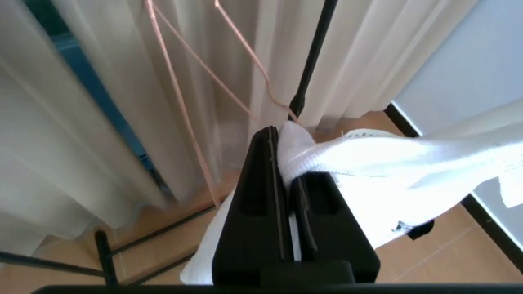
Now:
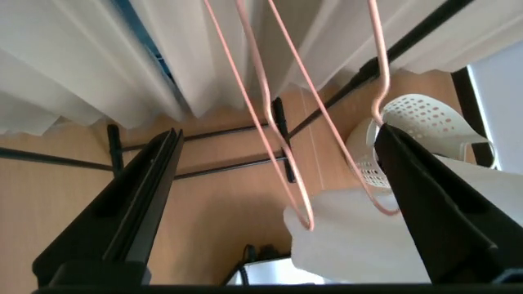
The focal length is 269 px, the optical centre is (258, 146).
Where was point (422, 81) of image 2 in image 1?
[363, 121]
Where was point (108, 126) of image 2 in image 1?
[95, 234]
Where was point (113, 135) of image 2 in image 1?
[102, 241]
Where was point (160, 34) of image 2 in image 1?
[138, 124]
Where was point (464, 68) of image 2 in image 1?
[390, 104]
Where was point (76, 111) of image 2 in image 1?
[64, 222]
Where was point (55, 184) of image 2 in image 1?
out of view
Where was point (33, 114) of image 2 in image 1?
[21, 237]
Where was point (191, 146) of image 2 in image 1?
[180, 231]
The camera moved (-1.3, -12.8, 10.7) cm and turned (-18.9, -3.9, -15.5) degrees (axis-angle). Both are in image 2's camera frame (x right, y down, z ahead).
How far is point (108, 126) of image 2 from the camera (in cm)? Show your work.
Same point in image 1: (95, 234)
Lens distortion: small
With the camera's turn undone = (95, 234) rotated by (18.9, 3.9, 15.5) degrees = (118, 101)
Disparity in y = 101 - 126 = -25 px
Pixels from centre = 101 - 146 = -45 px
Depth = (focal length * move down - pixels from centre * move ahead) / disparity = (269 * (-12.8) - (-45) * 10.7) / (-25) = (-3443.2 - (-481.5)) / (-25) = -2961.7 / (-25) = 118.5 cm
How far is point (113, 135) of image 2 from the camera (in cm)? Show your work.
Same point in image 1: (102, 241)
Lens distortion: small
With the camera's turn undone = (102, 241) rotated by (18.9, 3.9, 15.5) degrees = (124, 109)
Disparity in y = 109 - 135 = -26 px
Pixels from centre = 109 - 146 = -37 px
Depth = (focal length * move down - pixels from centre * move ahead) / disparity = (269 * (-12.8) - (-37) * 10.7) / (-26) = (-3443.2 - (-395.9)) / (-26) = -3047.3 / (-26) = 117.2 cm
